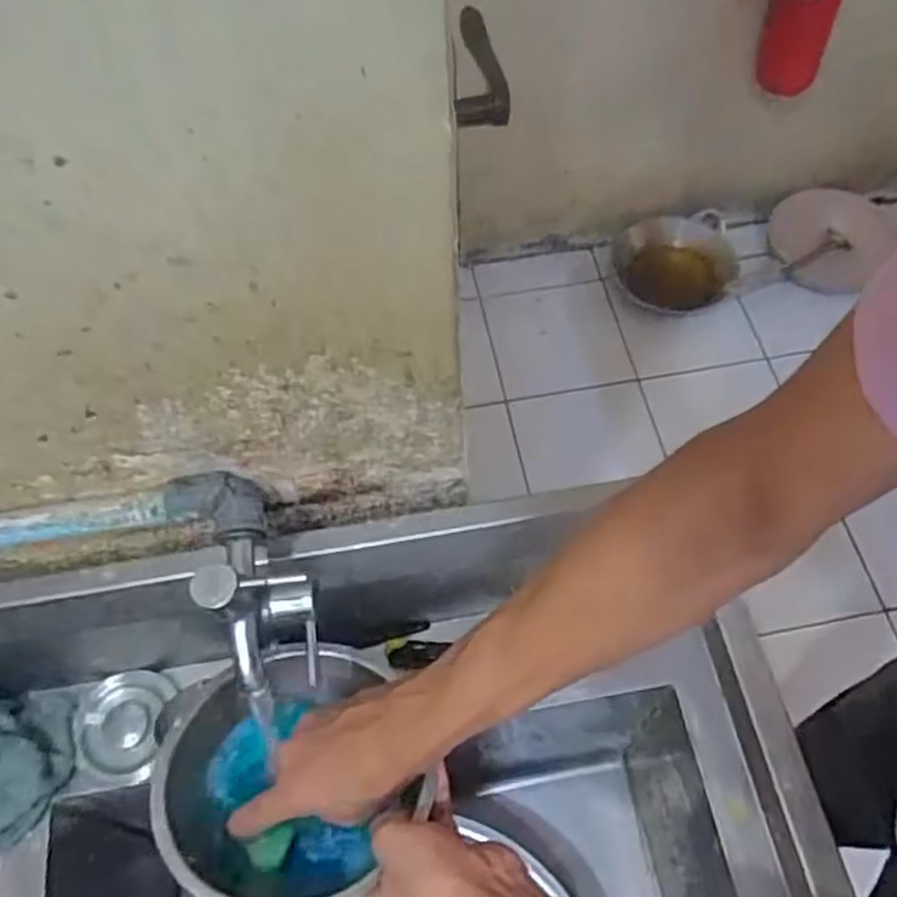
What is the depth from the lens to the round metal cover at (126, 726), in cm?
65.1
